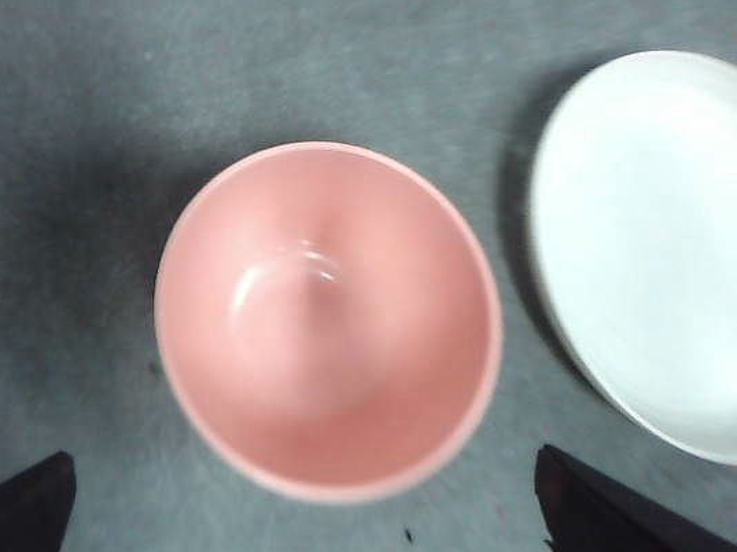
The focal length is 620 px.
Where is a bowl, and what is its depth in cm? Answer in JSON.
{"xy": [330, 319], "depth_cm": 26.5}
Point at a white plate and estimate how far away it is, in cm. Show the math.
Position in the image: (634, 172)
Opposite edges: (632, 55), (632, 418)
Size in pixels = 418 - 55 = 363 px
True size ≈ 17.9 cm
Depth = focal length × true size / size in pixels = 620 × 17.9 / 363 = 30.6 cm
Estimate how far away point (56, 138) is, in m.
0.26
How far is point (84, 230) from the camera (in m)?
0.25
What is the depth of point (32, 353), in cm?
23.7
